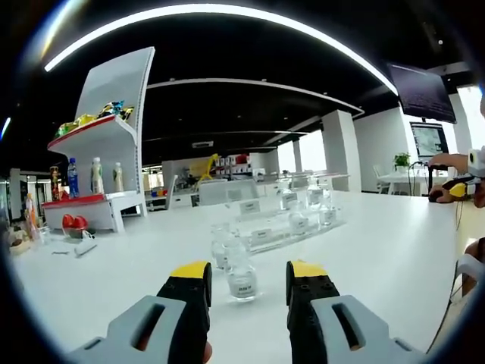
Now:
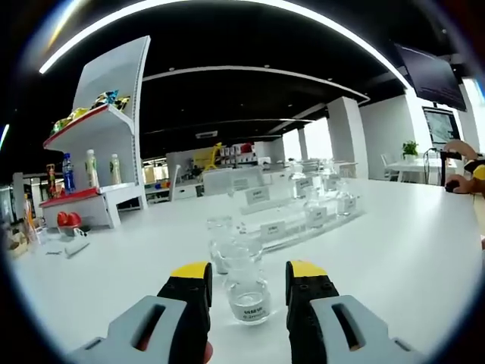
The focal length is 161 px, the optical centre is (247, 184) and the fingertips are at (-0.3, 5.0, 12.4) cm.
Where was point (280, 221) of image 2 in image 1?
[267, 228]
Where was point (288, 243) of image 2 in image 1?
[273, 246]
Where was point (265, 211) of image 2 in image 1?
[256, 220]
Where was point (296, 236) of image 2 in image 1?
[281, 241]
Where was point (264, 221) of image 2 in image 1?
[255, 228]
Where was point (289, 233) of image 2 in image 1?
[275, 239]
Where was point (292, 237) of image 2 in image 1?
[277, 242]
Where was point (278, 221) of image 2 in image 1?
[266, 228]
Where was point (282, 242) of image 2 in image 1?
[268, 246]
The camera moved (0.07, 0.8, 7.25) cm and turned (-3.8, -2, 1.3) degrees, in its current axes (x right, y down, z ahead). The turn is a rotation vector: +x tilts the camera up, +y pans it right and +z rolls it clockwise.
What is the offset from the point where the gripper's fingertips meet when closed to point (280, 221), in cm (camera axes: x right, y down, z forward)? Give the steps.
Same point in image 1: (267, 228)
Lens distortion: small
Corrected for the turn = (267, 228) rotated by (3.8, 2, -1.3) degrees = (273, 216)
Parallax in x = 273 − 280 = -7 px, too small to triangulate
Depth by eye ≈ 29.6 cm
Right of the camera = (x − centre x) × depth / focal length = (280 − 247) × 29.6 / 161 = 6.1 cm
Down from the camera = (y − centre y) × depth / focal length = (221 − 184) × 29.6 / 161 = 6.8 cm
From the fingertips = (right, down, depth) − fingertips = (6.1, 6.8, 29.6) − (-0.3, 5.0, 12.4) = (6.4, 1.8, 17.2) cm
Between the fingers? no
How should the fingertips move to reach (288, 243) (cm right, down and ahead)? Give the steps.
Same point in image 1: (273, 246)
Lens distortion: small
Corrected for the turn = (273, 246) rotated by (3.8, 2, -1.3) degrees = (279, 234)
Parallax in x = 279 − 288 = -9 px, too small to triangulate
Depth by eye ≈ 28.7 cm
Right of the camera ≈ 7.8 cm
Down from the camera ≈ 11.1 cm
From the fingertips = (right, down, depth) − fingertips = (7.8, 11.1, 28.7) − (-0.3, 5.0, 12.4) = (8.1, 6.1, 16.3) cm
Between the fingers? no
